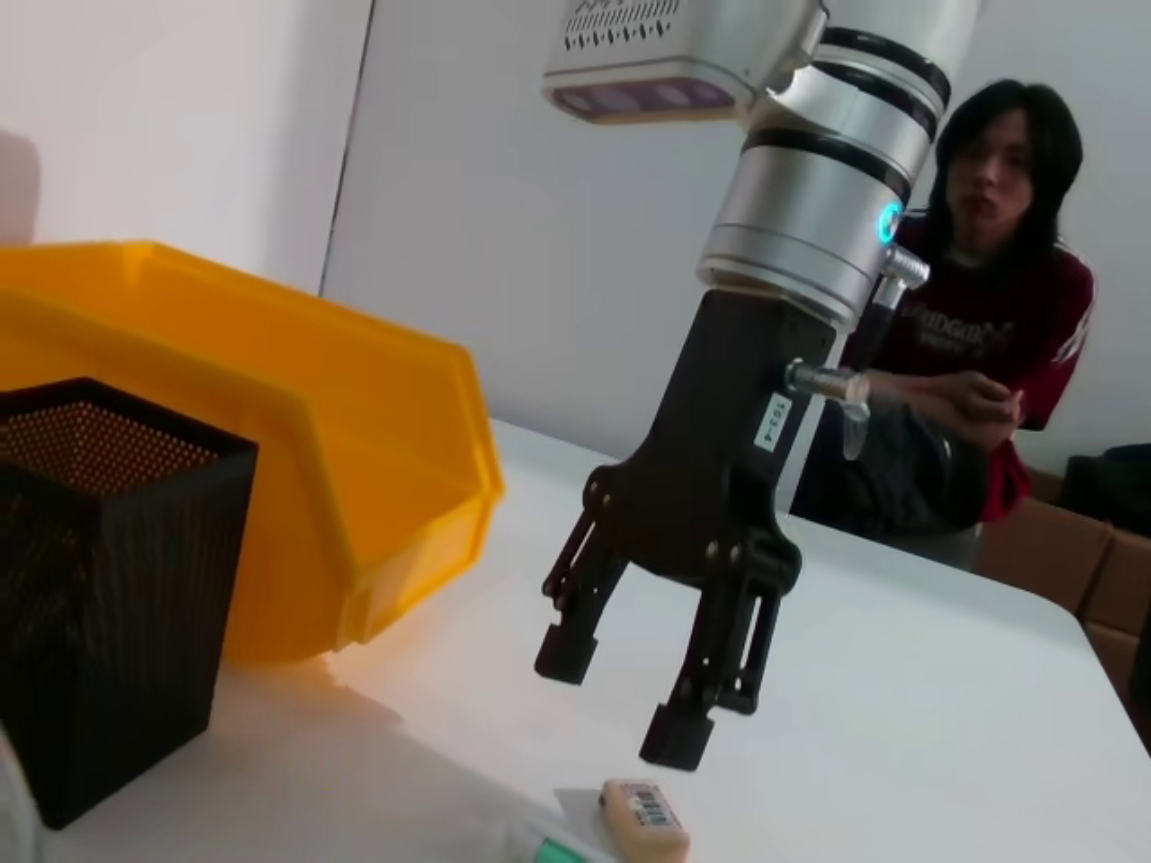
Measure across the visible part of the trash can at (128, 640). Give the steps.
True size ≈ 12.6 cm
Edges: (128, 394), (128, 781)
Size in pixels = 781 - 394 = 387 px
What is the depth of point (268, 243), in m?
0.782
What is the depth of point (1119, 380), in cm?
268.1
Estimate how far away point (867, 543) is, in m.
0.778
